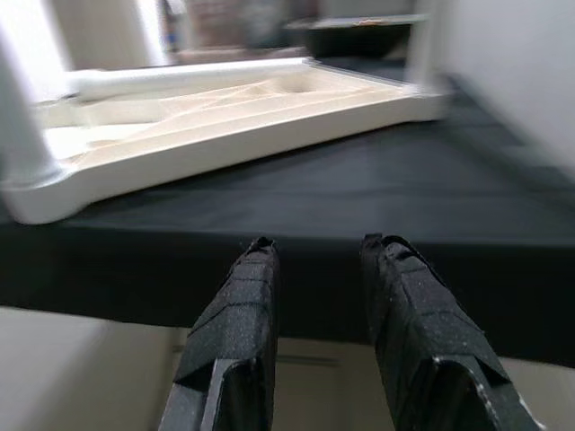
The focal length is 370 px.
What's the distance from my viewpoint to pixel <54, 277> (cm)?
27.4

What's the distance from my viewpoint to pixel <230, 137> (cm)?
32.6

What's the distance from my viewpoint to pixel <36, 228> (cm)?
25.9

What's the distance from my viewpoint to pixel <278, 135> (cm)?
34.5

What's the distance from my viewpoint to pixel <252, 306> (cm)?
7.0

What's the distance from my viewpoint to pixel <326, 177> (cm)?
29.5

